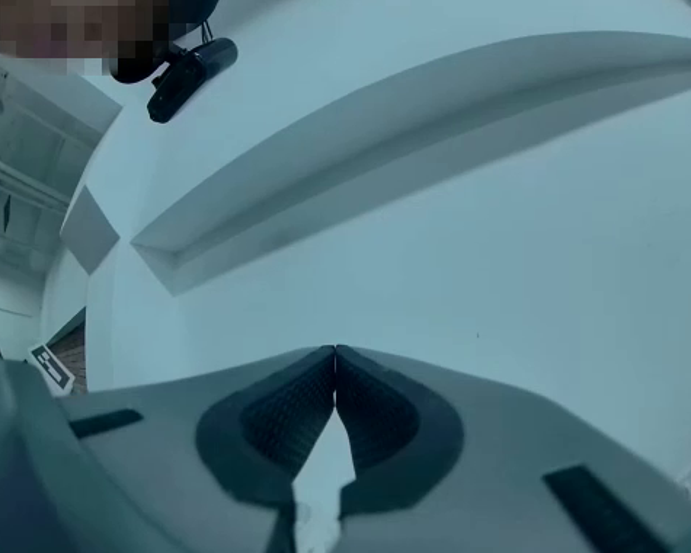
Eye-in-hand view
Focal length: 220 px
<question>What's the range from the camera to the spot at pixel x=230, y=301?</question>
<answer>The depth is 51.5 centimetres.</answer>
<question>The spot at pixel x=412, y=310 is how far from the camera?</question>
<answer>It's about 37.8 centimetres away.</answer>
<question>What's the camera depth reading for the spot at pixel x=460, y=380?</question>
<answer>Its depth is about 32.5 centimetres.</answer>
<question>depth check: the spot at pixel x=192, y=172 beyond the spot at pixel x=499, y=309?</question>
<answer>Yes.</answer>
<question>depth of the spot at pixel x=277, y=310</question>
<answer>The spot at pixel x=277, y=310 sits about 46.6 centimetres away.</answer>
